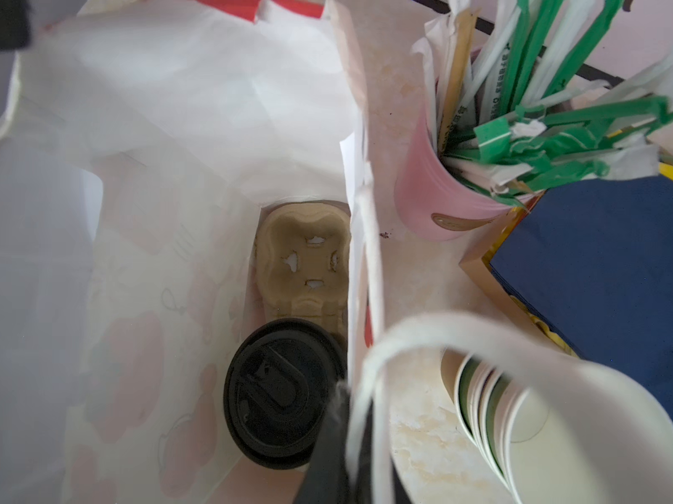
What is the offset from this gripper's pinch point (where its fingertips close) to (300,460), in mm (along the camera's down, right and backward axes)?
(77, -26, -90)

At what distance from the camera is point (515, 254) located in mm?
269

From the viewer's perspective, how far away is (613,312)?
0.251m

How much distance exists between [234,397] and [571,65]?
11.66 inches

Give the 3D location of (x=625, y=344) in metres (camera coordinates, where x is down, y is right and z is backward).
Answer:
(0.078, 0.260, -0.244)

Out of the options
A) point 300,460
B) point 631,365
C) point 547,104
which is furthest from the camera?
point 631,365

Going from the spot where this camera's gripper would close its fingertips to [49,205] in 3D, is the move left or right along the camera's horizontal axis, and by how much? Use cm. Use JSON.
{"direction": "left", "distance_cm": 10.4}

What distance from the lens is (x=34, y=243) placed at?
10.1 centimetres

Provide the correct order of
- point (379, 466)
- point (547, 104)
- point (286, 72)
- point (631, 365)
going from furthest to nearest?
point (631, 365), point (547, 104), point (286, 72), point (379, 466)

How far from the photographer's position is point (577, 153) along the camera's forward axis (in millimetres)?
120

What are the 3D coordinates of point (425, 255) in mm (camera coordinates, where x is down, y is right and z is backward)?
(3, 105, -327)

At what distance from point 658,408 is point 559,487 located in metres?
0.080

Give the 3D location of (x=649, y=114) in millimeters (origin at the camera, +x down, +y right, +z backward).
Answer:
(-55, 135, -113)

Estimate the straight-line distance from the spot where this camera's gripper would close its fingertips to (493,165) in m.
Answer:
0.119

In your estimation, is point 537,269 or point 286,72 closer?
point 286,72

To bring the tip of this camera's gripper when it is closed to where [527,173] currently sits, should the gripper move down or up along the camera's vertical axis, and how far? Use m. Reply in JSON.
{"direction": "up", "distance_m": 0.081}

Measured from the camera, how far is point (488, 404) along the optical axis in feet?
0.573

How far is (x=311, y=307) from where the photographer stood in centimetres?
28.9

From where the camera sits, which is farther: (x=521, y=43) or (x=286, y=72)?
(x=521, y=43)

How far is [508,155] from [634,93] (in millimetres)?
63

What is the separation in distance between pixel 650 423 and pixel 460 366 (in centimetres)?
10.5

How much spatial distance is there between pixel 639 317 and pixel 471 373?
0.185 m

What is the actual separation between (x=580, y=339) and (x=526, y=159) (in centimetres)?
20.9

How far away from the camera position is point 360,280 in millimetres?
88

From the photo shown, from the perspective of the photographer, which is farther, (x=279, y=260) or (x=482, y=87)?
(x=279, y=260)

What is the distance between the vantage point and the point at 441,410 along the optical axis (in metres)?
0.306

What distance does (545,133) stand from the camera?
0.412 ft
